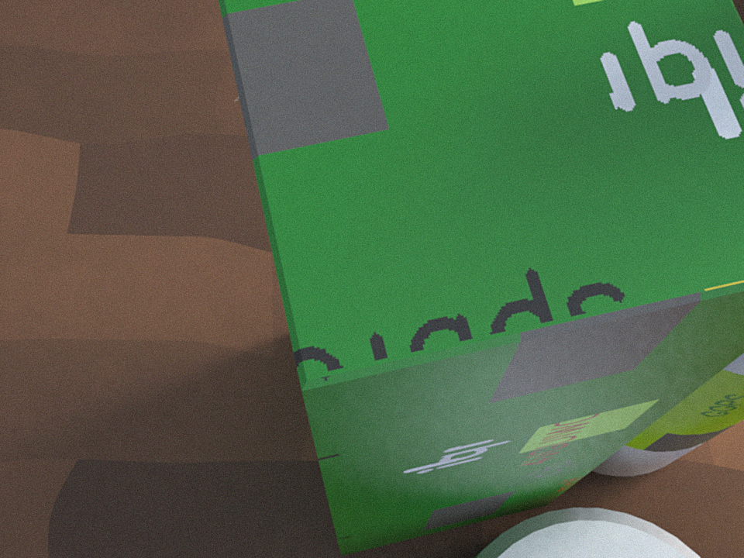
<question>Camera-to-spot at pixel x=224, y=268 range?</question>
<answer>roughly 31.8 centimeters</answer>
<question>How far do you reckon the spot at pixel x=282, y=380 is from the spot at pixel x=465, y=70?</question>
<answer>roughly 20.1 centimeters</answer>
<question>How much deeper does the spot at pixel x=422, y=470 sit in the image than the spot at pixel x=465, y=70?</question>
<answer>roughly 5.3 centimeters</answer>
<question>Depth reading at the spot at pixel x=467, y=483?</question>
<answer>roughly 19.8 centimeters</answer>
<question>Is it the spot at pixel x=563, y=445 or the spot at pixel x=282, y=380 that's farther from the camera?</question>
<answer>the spot at pixel x=282, y=380</answer>
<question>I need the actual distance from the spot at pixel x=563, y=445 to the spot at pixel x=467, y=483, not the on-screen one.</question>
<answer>roughly 2.7 centimeters</answer>
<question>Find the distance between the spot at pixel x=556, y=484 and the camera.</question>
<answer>roughly 24.1 centimeters</answer>
